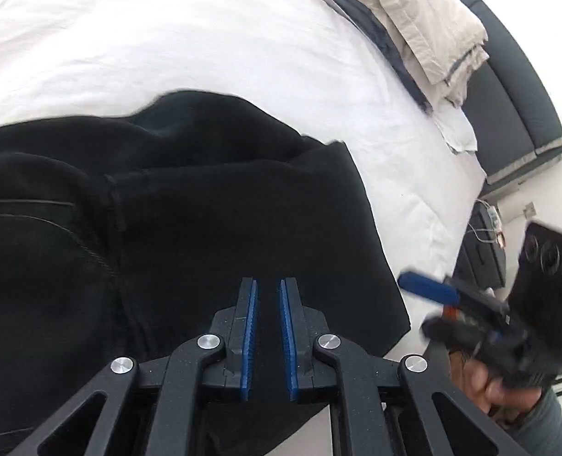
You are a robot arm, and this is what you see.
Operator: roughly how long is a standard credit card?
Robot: a standard credit card is about 8.6 cm long.
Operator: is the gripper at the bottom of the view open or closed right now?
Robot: it's open, with a gap between the two fingers.
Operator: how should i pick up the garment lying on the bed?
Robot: pinch a fold and lift gently
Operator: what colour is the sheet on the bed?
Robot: white
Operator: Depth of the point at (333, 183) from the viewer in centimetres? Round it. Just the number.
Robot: 25
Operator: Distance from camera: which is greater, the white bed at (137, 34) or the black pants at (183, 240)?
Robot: white bed
